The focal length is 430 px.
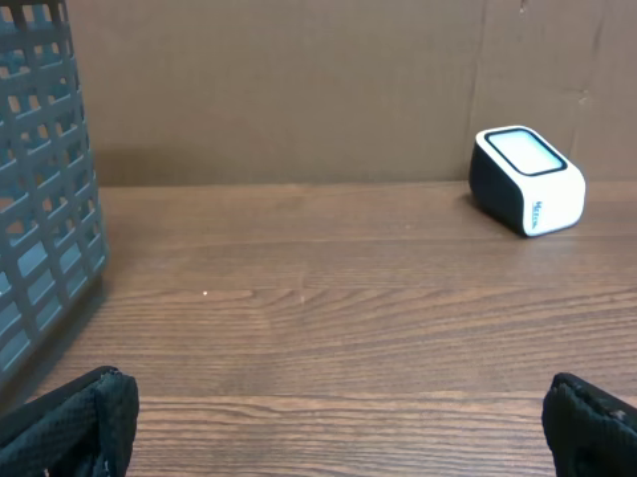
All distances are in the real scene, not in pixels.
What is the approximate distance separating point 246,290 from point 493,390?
0.228 meters

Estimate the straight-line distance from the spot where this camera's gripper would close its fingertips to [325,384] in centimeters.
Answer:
22.4

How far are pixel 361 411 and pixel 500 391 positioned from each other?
0.325 feet

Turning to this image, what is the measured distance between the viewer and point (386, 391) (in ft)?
0.981

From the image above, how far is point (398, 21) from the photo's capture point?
20.63 inches

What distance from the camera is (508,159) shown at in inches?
18.66

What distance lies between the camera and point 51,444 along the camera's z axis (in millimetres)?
72

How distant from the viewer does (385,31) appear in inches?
20.90

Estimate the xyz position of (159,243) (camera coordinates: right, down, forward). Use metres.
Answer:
(-0.179, 0.005, 0.494)

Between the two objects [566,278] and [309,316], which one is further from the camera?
[566,278]

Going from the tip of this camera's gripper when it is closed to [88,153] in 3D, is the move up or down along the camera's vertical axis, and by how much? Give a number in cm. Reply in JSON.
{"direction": "up", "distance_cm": 10.0}

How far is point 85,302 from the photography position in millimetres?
399

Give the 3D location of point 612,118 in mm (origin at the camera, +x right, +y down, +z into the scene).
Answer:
(395, -161, 558)

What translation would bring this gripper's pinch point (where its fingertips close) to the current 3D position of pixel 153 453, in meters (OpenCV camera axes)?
(-0.105, 0.099, 0.173)

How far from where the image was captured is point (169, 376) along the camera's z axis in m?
0.322

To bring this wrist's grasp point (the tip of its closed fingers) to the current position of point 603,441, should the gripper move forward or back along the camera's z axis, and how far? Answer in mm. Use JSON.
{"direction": "back", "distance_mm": 22}

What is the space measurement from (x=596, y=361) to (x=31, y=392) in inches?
16.31

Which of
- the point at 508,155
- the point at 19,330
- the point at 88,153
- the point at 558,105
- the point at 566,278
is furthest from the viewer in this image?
the point at 558,105

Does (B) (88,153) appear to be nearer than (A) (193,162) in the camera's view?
Yes

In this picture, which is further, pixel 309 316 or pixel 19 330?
pixel 309 316

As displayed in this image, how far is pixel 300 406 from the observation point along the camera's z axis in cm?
29.3

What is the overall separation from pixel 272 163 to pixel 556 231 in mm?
385

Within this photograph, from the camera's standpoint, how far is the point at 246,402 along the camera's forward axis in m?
0.298

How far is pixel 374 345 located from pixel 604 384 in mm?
165

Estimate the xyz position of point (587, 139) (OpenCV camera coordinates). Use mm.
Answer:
(370, -136, 574)

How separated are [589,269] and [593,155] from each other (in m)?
0.255

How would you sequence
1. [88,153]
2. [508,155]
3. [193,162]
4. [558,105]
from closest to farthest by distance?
1. [88,153]
2. [508,155]
3. [558,105]
4. [193,162]
